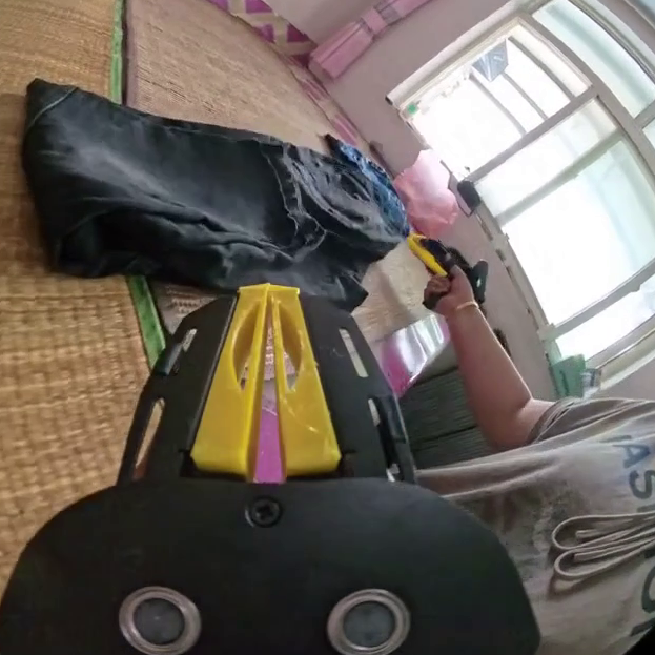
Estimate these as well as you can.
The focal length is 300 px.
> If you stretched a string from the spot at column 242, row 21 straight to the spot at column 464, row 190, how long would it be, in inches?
About 90.8 inches
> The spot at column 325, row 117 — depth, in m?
About 1.481 metres
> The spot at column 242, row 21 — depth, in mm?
About 1525 millimetres
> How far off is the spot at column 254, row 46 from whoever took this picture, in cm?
About 125.1 centimetres
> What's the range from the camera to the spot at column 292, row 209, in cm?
About 53.3 centimetres
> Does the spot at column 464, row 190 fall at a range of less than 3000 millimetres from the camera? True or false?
True
